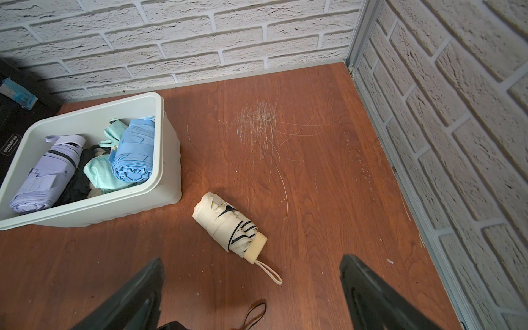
Which direction, left or right, aligns the end effector with the cream umbrella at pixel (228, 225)? Format: JSON
=> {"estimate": "left"}
How far should I advance the hand so its fingertips are level with the cream umbrella (cm)? Roughly is fine. Format: JSON
=> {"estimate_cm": 20}
